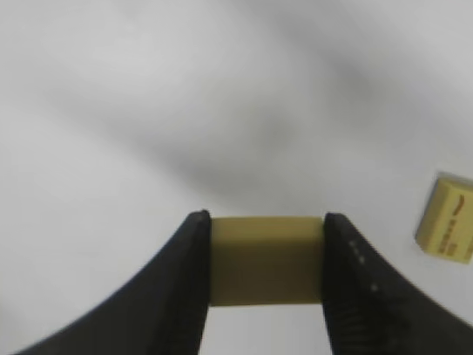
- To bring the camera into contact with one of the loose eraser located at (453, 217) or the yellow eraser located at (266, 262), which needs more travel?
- the loose eraser
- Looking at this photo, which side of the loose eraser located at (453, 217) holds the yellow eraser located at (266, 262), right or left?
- left
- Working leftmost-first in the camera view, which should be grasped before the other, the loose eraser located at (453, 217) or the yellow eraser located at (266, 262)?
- the yellow eraser
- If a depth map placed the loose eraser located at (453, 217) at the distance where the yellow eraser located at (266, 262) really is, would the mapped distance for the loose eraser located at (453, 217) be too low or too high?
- too low
